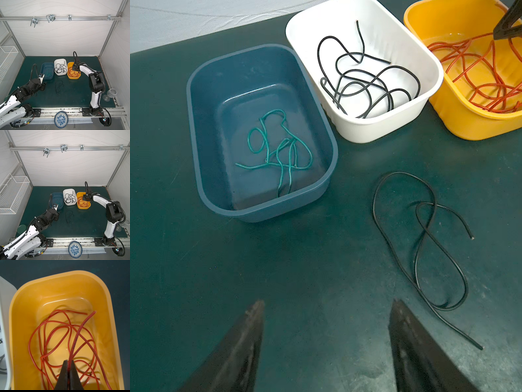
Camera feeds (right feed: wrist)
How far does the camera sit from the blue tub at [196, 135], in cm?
~27.0 centimeters
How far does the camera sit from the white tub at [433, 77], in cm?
~30.1 centimeters
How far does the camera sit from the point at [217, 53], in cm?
~42.9 centimeters
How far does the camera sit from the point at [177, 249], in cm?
~28.5 centimeters
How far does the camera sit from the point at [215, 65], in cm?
~32.3 centimeters
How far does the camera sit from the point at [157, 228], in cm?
~29.6 centimeters
